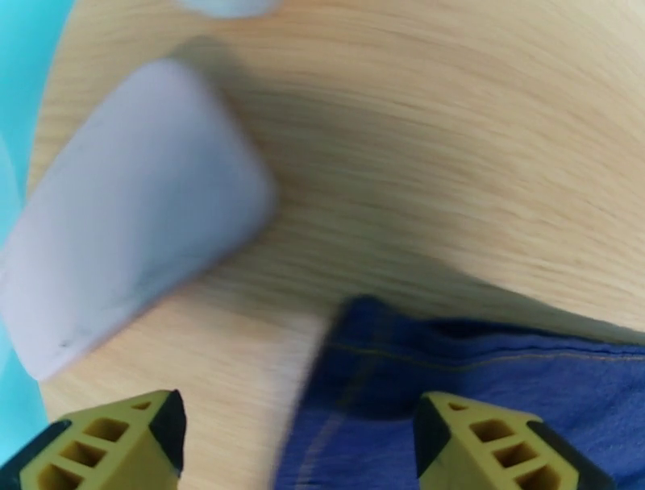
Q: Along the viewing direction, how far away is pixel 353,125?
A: roughly 10.7 centimetres
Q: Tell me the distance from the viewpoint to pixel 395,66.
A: roughly 10.2 centimetres
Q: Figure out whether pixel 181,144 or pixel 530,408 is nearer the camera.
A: pixel 181,144
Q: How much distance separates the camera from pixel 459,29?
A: roughly 9.5 centimetres
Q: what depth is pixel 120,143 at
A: roughly 8.9 centimetres
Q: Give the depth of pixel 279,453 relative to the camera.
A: roughly 13.2 centimetres
